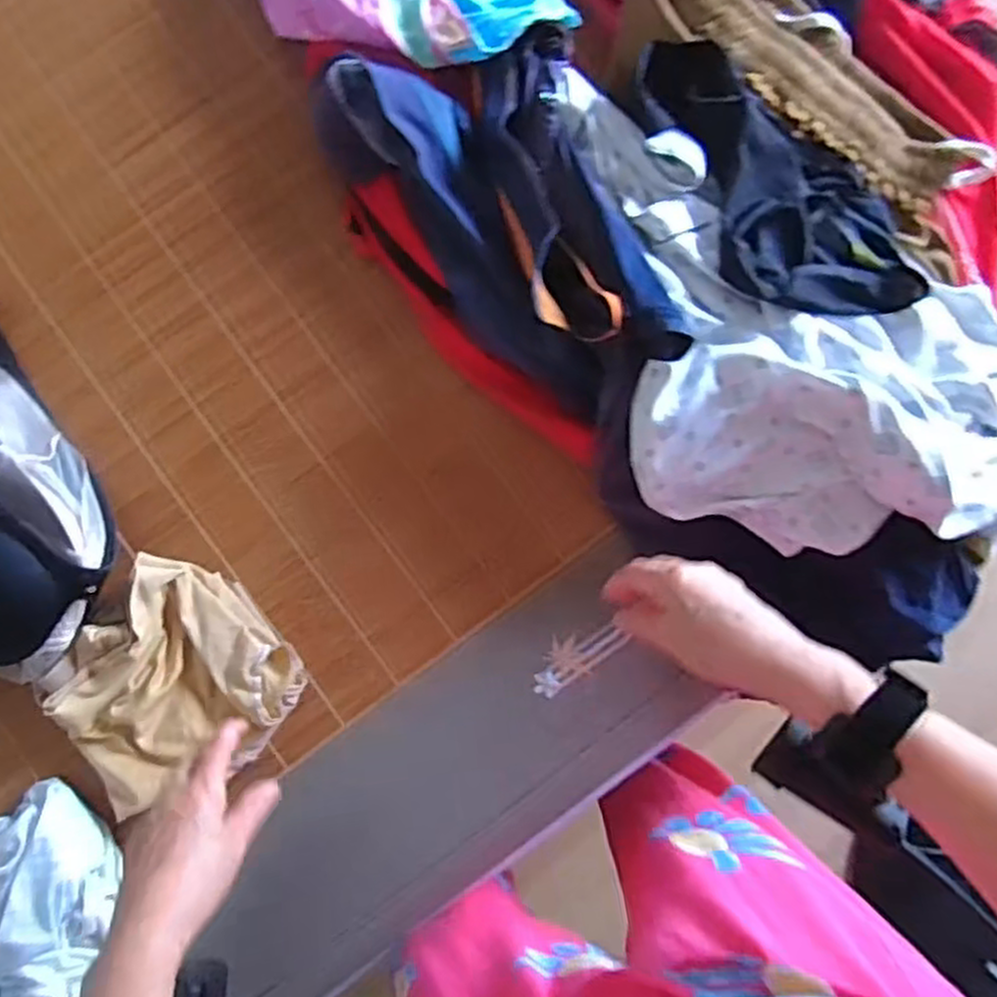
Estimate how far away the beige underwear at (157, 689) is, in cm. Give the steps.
Endpoints: (79, 755), (259, 609)
Physical span ~ 19.7 cm
Span in pixels = sqrt((259 - 79)**2 + (755 - 609)**2) = 232 px
Focal length ~ 780 px
Distance = focal length * physical span / span in pixels = 780 * 19.7 / 232 = 66.2 cm
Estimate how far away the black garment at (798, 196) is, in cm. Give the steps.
Endpoints: (650, 50), (909, 309)
Physical span ~ 29.2 cm
Span in pixels = sqrt((909 - 650)**2 + (309 - 50)**2) = 366 px
Distance = focal length * physical span / span in pixels = 780 * 29.2 / 366 = 62.2 cm
